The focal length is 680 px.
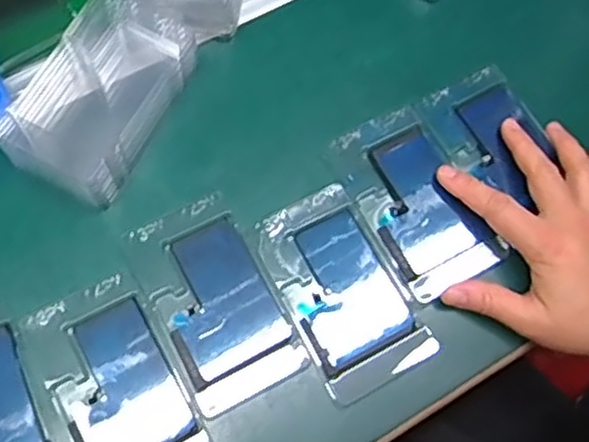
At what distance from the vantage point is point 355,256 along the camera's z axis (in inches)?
17.40

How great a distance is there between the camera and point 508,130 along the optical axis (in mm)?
472

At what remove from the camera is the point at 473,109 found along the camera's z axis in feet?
1.586

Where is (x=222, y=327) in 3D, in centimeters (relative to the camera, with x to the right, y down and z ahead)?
(-4.5, 6.6, 42.0)

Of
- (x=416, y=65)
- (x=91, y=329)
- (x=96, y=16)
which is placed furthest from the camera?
(x=416, y=65)

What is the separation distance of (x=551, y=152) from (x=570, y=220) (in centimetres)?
5.9

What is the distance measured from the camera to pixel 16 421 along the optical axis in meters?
0.387

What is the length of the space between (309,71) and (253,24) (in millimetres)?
56

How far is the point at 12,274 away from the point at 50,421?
0.093 metres

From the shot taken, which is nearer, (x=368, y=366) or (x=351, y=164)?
(x=368, y=366)

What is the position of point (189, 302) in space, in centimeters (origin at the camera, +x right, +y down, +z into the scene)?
(-6.6, 5.1, 42.2)

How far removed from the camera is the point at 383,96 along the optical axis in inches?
19.09

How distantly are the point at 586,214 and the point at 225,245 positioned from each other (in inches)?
9.09

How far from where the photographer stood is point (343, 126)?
475 mm

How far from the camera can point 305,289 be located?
17.02 inches

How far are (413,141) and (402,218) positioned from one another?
0.056 meters

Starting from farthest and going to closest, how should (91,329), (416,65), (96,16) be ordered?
1. (416,65)
2. (96,16)
3. (91,329)

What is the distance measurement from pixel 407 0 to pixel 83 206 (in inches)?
11.35

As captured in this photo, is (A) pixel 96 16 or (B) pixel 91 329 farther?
(A) pixel 96 16

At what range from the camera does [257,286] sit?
1.393ft

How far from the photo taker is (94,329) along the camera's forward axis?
16.13 inches

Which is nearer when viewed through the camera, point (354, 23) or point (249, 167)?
point (249, 167)

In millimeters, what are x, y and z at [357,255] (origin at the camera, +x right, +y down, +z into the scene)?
(41, 23, 442)
